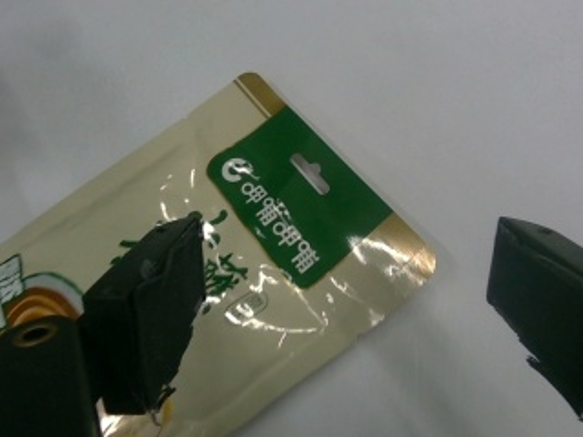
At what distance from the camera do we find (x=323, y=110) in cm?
18.9

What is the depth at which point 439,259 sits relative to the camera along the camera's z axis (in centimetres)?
15.5

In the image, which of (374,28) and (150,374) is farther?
(374,28)

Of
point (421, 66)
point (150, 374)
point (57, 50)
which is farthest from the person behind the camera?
point (57, 50)

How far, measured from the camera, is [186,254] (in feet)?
0.29

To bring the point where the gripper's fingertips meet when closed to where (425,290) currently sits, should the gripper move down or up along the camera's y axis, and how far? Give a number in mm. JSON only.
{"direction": "down", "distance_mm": 22}

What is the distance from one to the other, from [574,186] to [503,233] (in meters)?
0.10

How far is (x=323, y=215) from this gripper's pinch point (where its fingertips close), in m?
0.05

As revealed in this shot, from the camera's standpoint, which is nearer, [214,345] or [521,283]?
[521,283]

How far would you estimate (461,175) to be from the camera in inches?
6.59

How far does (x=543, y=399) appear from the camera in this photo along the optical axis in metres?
0.13

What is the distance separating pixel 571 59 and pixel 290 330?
18.4cm

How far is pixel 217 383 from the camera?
139 millimetres

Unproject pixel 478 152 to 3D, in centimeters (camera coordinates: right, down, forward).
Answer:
(8.3, -2.9, 17.1)

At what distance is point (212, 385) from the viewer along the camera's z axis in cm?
13.8

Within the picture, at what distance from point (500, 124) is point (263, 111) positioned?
0.356 ft

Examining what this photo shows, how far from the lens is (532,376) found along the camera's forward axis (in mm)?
135

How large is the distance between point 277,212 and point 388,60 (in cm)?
9.9

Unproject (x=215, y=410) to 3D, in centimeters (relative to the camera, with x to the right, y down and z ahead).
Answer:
(-2.5, 6.5, 13.5)

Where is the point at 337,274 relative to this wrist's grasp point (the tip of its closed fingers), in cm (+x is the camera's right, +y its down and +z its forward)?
(0.3, 1.5, 3.8)

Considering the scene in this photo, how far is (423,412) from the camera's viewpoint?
0.14 meters

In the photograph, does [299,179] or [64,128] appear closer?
[299,179]

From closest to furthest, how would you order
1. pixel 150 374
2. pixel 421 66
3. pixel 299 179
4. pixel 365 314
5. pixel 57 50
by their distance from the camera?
pixel 150 374 < pixel 365 314 < pixel 299 179 < pixel 421 66 < pixel 57 50

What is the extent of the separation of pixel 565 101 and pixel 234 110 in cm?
15.4

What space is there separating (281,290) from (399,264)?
0.05 meters

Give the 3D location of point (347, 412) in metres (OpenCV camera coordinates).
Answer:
(0.020, 0.069, 0.139)

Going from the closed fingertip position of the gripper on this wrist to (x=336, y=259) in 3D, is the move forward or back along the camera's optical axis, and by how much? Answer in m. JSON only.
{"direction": "forward", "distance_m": 0.040}
